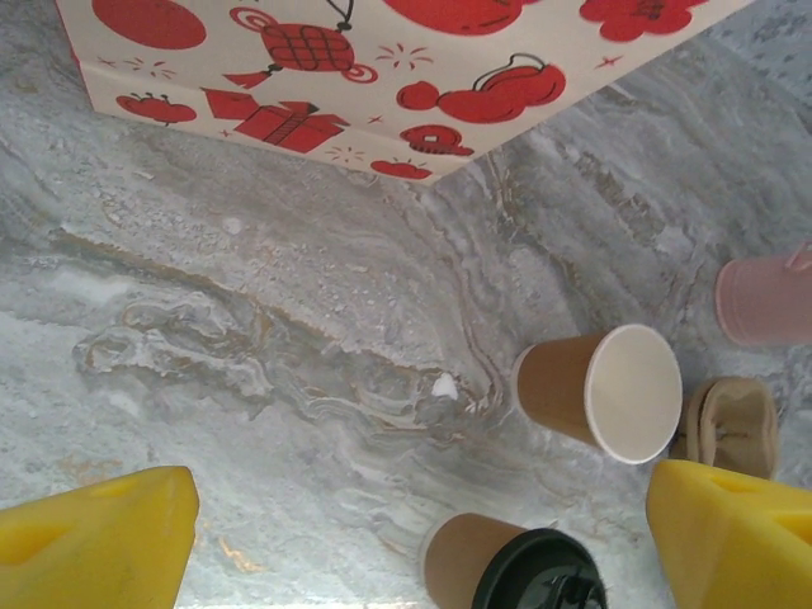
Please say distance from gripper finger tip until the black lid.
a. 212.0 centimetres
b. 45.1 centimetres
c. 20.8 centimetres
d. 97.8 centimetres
c.
